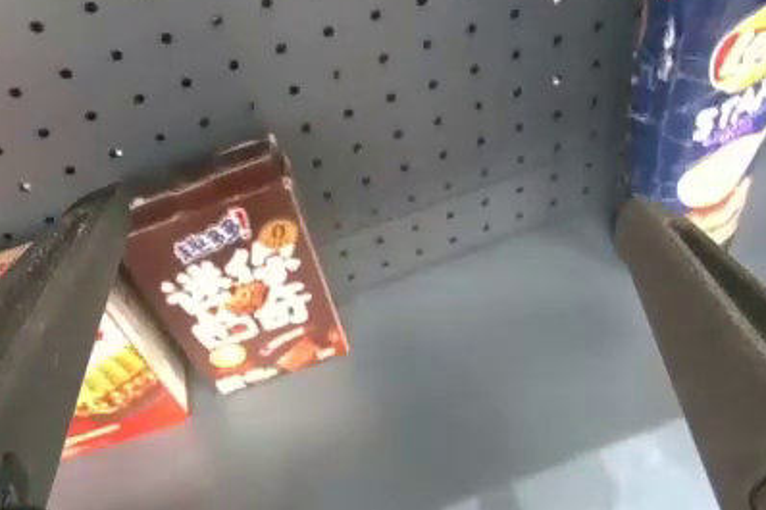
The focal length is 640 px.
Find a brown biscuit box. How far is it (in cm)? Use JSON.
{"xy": [222, 262], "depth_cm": 33.0}
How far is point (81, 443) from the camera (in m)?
0.39
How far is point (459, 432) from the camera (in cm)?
35.6
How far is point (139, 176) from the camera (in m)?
0.34
